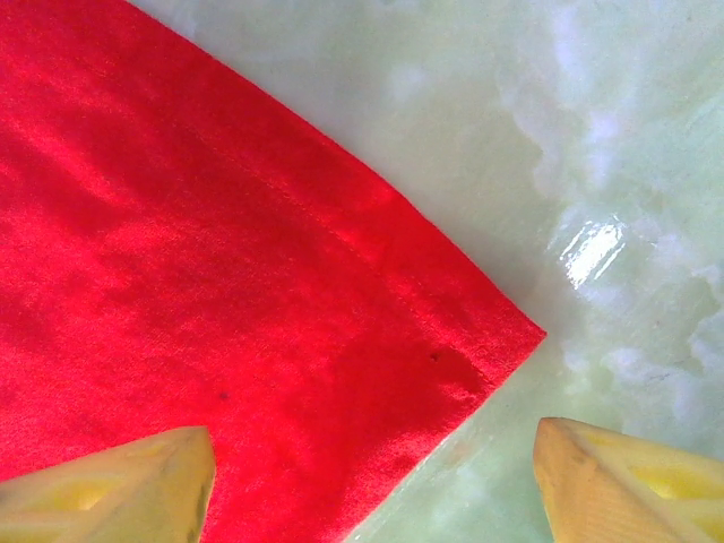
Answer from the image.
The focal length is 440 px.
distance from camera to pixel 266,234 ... 11.2 cm
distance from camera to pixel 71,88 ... 10.9 cm
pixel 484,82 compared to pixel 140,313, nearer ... Pixel 484,82
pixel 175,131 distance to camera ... 10.9 cm
